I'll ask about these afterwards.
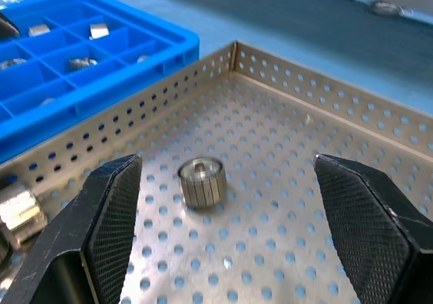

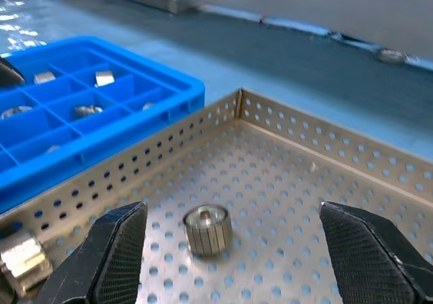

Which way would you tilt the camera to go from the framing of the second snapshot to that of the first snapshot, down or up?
down

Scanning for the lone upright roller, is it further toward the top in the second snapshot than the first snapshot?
no

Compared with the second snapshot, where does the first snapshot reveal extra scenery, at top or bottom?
bottom

